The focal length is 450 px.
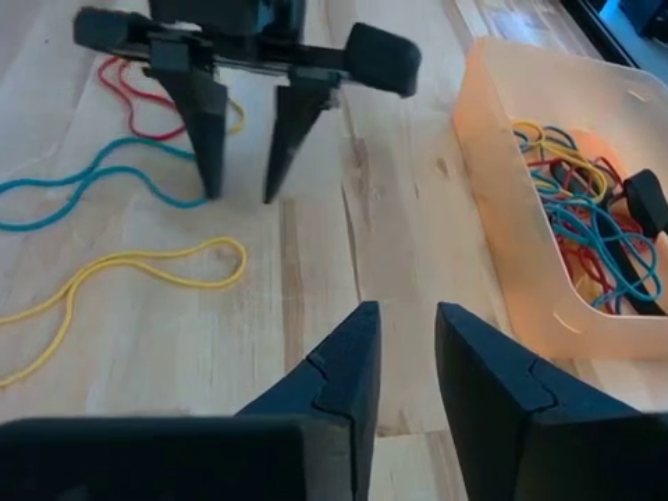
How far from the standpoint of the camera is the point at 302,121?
269 millimetres

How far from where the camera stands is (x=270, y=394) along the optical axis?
0.06 metres

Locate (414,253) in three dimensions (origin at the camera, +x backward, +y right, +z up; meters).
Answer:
(-0.294, 0.053, -0.002)

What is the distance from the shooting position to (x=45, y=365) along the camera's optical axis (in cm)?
21.7

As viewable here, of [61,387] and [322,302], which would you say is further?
[322,302]

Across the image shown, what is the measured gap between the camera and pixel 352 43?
9.42 inches

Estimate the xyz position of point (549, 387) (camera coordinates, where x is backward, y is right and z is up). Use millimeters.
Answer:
(-64, 32, -20)

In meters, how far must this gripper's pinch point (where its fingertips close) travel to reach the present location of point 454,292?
0.18

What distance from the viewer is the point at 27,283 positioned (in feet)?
0.78

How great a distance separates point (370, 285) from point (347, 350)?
0.645 feet

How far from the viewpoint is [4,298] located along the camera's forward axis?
0.759 ft

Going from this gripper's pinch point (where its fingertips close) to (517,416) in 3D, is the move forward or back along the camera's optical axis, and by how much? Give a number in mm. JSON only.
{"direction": "back", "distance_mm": 45}

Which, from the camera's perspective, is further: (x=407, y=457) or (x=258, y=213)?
(x=258, y=213)

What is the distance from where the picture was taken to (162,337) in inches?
9.19

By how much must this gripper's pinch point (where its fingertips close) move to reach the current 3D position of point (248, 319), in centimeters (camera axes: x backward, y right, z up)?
(-14.0, -6.5, -1.9)

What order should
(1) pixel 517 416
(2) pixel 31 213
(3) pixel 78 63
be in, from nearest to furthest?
1. (1) pixel 517 416
2. (2) pixel 31 213
3. (3) pixel 78 63

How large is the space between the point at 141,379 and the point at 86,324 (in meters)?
0.04

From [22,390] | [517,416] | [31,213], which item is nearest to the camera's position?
[517,416]

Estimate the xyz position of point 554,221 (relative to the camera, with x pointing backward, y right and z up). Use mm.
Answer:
(-314, 159, 21)

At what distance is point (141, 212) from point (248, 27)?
13.0 centimetres

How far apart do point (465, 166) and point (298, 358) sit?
0.689ft

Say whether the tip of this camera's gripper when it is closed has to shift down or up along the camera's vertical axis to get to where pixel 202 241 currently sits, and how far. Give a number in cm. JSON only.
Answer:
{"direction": "up", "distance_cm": 2.3}

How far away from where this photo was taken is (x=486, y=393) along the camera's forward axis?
0.07 metres

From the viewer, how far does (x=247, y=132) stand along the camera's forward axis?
331 mm

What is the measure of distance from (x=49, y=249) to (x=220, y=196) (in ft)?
0.31

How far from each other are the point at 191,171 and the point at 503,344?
260mm

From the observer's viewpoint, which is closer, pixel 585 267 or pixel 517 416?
pixel 517 416
